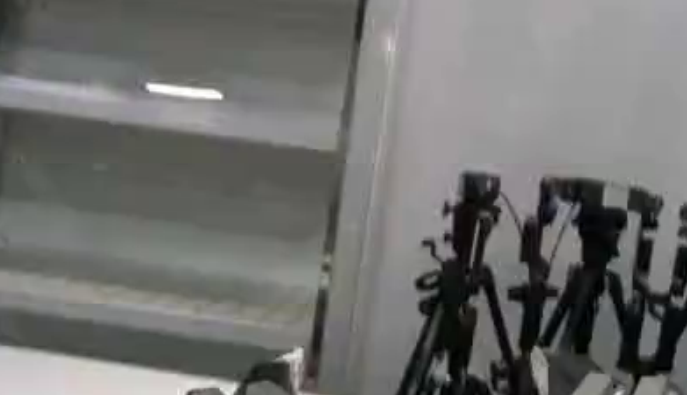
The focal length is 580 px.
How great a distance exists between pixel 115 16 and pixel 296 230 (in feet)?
2.243

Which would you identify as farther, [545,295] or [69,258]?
[69,258]

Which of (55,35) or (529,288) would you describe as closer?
(529,288)

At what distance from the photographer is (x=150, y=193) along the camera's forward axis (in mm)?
1459

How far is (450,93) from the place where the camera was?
61.04 inches

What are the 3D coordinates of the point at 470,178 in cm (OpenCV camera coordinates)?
(23.4, -3.5, 105.9)

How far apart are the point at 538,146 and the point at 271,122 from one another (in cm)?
79.5

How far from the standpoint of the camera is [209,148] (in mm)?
1442

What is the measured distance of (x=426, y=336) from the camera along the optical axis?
110.6 centimetres

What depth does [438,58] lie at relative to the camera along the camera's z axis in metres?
1.551

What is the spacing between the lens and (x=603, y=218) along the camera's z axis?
3.621 ft

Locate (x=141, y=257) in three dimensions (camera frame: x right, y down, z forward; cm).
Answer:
(-48.3, 14.7, 146.0)

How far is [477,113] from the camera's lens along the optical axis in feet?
5.072

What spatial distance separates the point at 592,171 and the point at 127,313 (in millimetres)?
1183

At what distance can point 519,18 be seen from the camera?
1531mm

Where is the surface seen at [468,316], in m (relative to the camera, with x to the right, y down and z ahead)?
(0.225, 0.214, 1.016)

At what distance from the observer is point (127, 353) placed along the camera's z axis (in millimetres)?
1428

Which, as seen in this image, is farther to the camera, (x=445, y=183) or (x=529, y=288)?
(x=445, y=183)

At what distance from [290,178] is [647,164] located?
94.8 centimetres

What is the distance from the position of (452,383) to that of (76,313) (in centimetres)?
68.0

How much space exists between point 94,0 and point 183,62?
26.2cm
